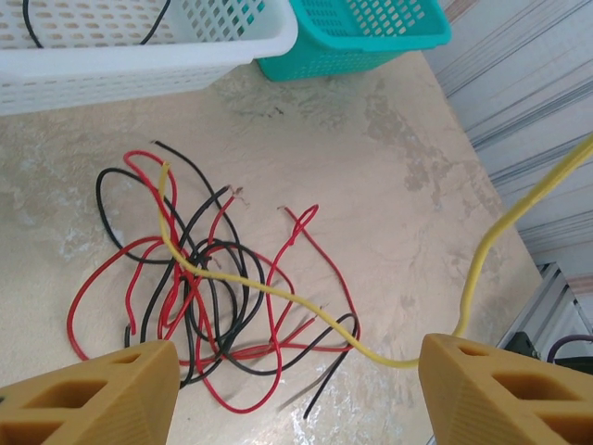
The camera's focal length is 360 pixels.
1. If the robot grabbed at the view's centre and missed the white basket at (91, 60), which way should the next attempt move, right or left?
Left.
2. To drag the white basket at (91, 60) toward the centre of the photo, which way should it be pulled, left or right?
Right.
